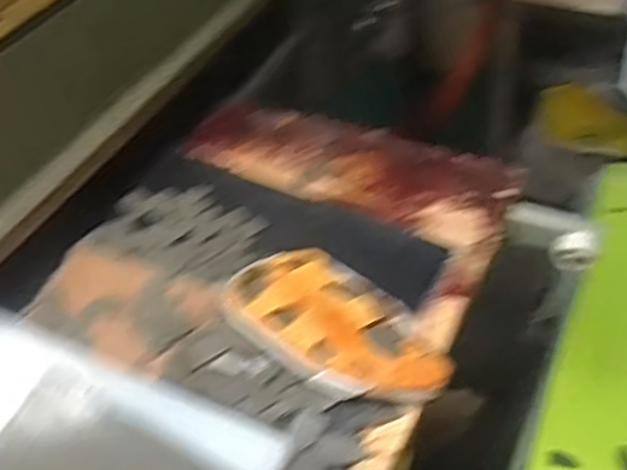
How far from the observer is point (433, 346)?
0.659 meters

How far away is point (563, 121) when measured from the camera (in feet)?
5.678

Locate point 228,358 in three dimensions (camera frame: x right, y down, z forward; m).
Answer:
(-0.077, 0.113, 0.676)

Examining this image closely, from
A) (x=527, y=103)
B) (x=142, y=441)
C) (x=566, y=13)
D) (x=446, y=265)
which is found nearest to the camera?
(x=142, y=441)

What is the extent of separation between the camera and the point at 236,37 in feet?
3.250

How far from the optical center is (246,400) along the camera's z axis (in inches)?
25.80

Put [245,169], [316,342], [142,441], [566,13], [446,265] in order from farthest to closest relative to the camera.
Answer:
[566,13] → [245,169] → [446,265] → [316,342] → [142,441]

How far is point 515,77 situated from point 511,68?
24 mm

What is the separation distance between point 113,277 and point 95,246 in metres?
0.055

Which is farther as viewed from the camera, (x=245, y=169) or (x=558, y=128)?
(x=558, y=128)

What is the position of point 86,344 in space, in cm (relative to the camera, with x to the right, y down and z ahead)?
(-21.3, 10.2, 70.2)

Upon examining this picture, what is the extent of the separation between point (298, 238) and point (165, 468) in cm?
28.8

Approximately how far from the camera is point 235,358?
67.6 cm

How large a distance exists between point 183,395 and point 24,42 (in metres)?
0.358

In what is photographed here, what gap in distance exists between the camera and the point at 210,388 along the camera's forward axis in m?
0.660

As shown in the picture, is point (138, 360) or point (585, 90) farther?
point (585, 90)

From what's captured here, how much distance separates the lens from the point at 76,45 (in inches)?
29.60

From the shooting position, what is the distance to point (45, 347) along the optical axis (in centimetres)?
68.1

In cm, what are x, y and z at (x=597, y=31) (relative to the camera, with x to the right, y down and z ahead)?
(58.8, -42.1, 150.1)

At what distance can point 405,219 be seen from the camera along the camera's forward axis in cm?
81.6

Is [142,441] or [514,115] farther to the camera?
[514,115]

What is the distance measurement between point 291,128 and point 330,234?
0.695ft

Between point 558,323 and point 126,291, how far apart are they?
66.6cm
